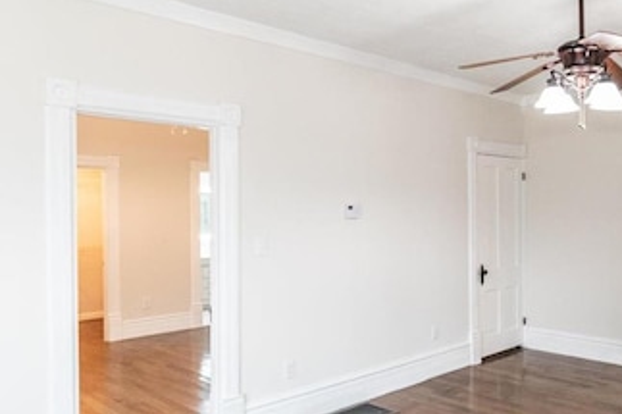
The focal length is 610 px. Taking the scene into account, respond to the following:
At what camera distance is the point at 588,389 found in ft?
16.1

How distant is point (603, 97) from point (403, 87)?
2504mm

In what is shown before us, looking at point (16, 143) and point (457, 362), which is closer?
point (16, 143)

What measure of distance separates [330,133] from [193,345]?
3656 mm

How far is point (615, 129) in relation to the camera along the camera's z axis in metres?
5.76

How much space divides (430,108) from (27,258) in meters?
3.54

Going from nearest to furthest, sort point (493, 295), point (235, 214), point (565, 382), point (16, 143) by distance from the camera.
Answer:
point (16, 143)
point (235, 214)
point (565, 382)
point (493, 295)

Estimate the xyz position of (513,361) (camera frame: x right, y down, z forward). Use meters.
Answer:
(2.07, 1.58, 5.95)

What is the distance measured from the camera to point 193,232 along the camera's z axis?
8.45 m

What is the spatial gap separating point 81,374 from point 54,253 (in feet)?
10.1

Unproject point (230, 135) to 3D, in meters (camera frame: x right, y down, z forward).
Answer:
(-0.51, -0.46, 4.24)

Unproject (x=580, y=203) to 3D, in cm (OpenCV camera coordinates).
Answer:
(279, -4, 603)

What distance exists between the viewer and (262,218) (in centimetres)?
439

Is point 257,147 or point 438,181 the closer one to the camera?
point 257,147

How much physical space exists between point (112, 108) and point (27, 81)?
43 cm

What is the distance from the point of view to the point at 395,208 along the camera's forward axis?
17.3 feet

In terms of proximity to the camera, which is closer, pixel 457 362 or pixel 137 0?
pixel 137 0

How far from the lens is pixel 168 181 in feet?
27.2

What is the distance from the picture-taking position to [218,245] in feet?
13.8

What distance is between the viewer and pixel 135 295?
7962mm

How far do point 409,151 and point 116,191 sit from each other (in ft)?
13.2

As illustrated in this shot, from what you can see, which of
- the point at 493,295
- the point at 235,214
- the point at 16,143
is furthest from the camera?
the point at 493,295

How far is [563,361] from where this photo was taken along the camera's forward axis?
19.2 ft
